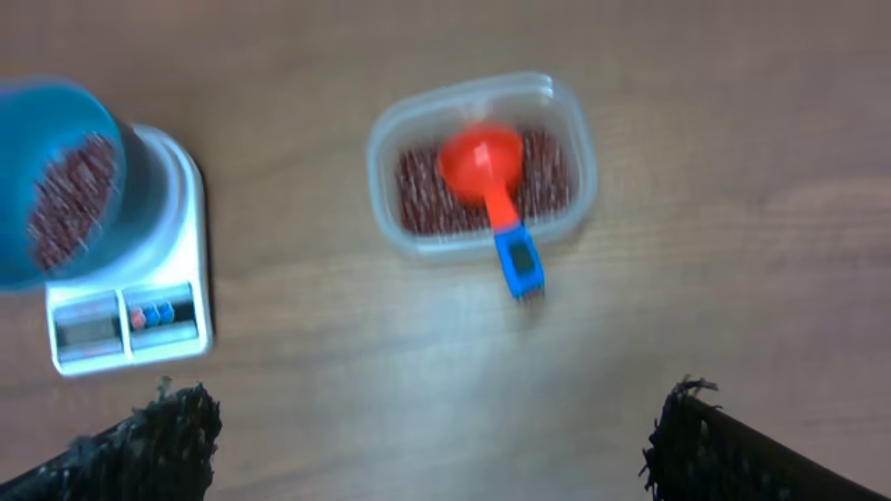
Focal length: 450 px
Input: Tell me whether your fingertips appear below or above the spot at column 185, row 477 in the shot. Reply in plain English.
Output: The fingertips appear above the spot at column 185, row 477 in the shot.
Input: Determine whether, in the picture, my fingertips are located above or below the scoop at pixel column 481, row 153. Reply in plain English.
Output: In the picture, the fingertips are below the scoop at pixel column 481, row 153.
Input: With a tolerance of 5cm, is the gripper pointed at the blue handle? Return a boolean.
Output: False
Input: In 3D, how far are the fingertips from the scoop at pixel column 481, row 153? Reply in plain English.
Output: Approximately 28.0cm.
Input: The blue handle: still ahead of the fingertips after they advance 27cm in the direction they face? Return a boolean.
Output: False
